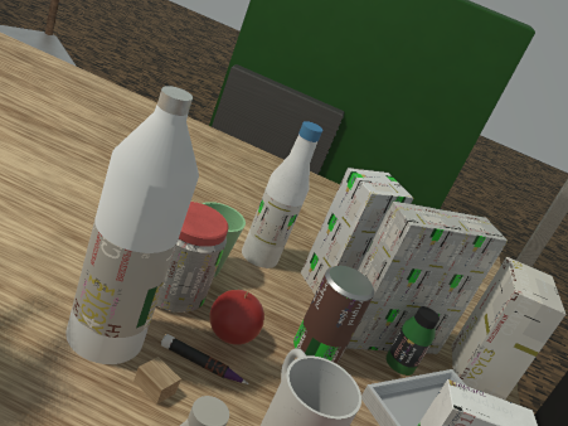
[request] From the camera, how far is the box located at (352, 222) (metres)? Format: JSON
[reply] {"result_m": 0.883}
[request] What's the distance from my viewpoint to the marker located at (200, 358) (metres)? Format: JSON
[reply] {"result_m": 0.737}
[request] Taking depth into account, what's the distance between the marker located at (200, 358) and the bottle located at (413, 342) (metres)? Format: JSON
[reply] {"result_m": 0.288}
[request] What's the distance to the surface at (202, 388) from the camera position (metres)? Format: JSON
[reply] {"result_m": 0.716}
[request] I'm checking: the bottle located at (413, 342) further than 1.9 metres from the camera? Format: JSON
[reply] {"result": false}
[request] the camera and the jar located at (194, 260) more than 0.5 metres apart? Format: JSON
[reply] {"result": true}
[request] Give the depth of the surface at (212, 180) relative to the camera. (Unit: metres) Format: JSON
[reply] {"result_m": 1.143}
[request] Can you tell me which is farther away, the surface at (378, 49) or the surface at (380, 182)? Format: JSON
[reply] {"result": "surface at (378, 49)"}
